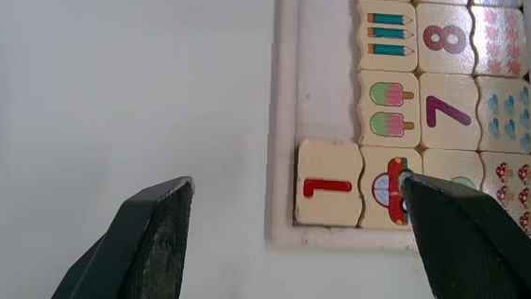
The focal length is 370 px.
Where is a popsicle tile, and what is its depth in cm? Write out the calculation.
Pixel: (329, 167)
Endpoints: (327, 226), (332, 143)
Span in the image = √((332 − 327)² + (226 − 143)²) = 83 px
Actual span ≈ 3.6 cm
Distance from the camera = focal length × actual span ÷ span in the image = 370 × 3.6 ÷ 83 = 16.0 cm
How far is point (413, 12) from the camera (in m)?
0.176
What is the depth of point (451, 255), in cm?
7.8
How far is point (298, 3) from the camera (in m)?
0.177
